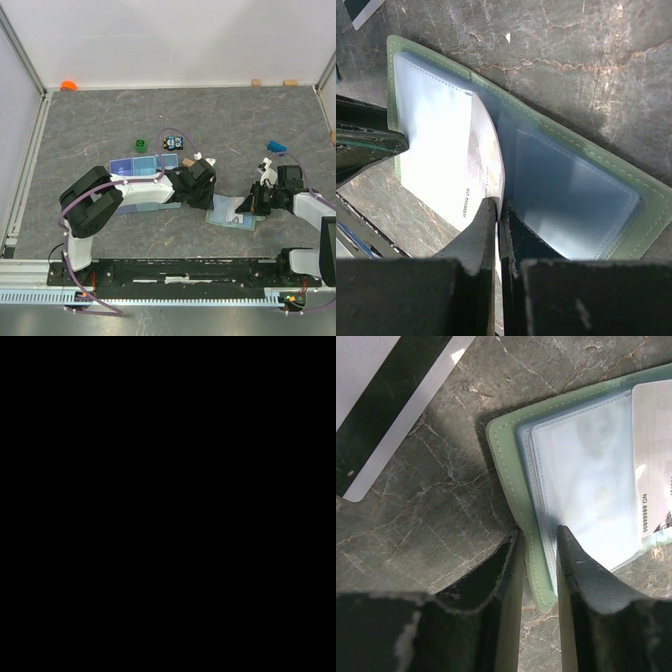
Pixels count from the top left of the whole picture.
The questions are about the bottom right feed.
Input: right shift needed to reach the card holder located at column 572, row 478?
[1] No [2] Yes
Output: [2] Yes
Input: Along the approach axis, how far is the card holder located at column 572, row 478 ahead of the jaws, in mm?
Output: 20 millimeters.
